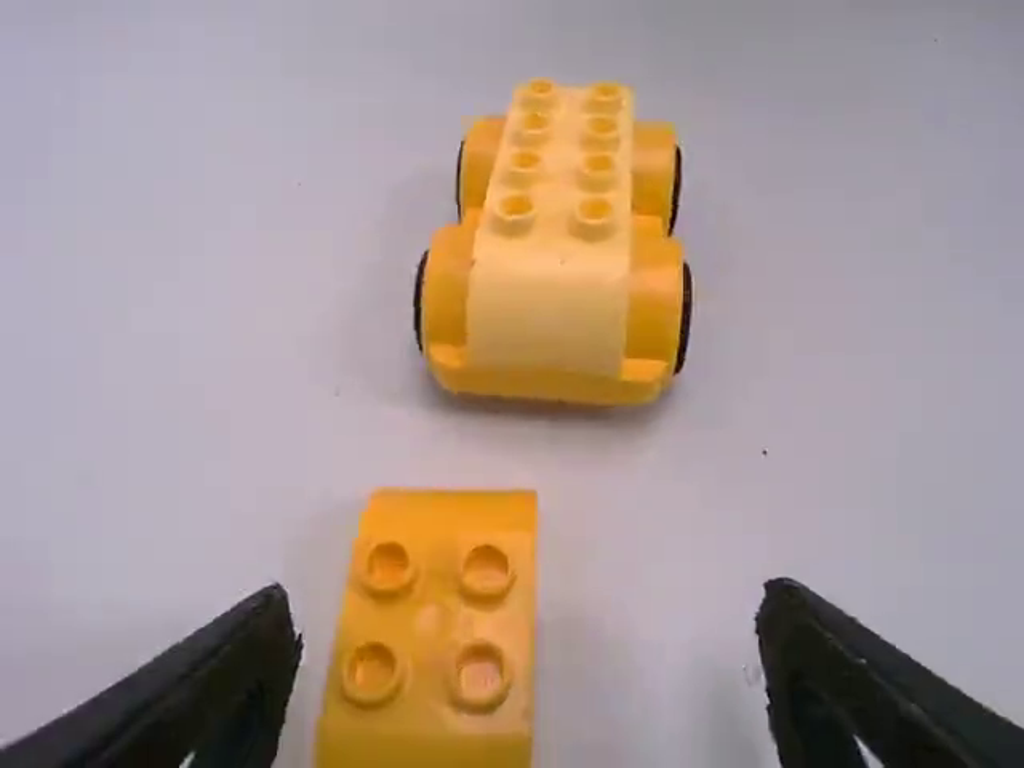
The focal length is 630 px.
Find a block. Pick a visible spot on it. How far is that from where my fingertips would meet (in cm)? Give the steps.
Where the fingertips would meet: at (528, 616), depth ~ 9.5 cm
Block: at (428, 624), depth ~ 9.8 cm
Forward = object depth - fingertip depth = 9.8 - 9.5 = 0.3 cm
Right of the fingertips ~ -1.6 cm
Down from the fingertips ~ 0.3 cm
Straight-line distance = sqrt(forward**2 + right**2 + down**2) = sqrt(0.3**2 + (-1.6)**2 + 0.3**2) = 1.7 cm
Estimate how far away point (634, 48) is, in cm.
26.0
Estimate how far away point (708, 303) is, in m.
0.171
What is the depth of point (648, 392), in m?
0.134
